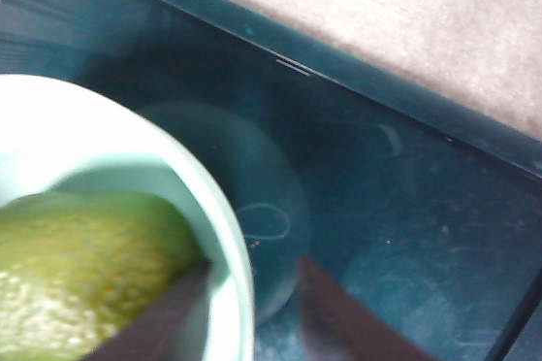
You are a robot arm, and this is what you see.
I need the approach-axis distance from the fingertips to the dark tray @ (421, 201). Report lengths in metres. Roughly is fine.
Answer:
about 0.02m
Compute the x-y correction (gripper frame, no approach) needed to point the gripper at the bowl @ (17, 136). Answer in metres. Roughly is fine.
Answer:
0.07m to the left; 0.04m up
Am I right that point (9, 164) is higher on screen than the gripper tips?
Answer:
yes
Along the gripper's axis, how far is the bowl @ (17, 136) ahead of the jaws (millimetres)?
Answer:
about 15mm
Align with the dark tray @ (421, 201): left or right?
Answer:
right
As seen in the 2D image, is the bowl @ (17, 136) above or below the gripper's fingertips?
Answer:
above
